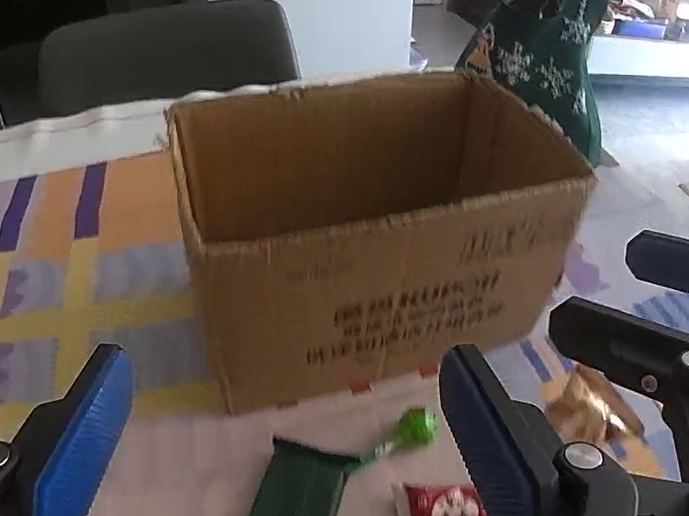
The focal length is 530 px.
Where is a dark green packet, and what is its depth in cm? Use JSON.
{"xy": [289, 515], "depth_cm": 25.8}
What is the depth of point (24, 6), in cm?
288.3
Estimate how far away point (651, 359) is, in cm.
10.1
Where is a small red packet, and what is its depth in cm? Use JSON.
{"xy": [442, 507], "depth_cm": 24.8}
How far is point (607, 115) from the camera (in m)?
2.134
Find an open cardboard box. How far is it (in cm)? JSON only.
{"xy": [378, 234], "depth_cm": 24.0}
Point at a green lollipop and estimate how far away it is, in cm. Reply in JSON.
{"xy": [417, 426], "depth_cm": 28.8}
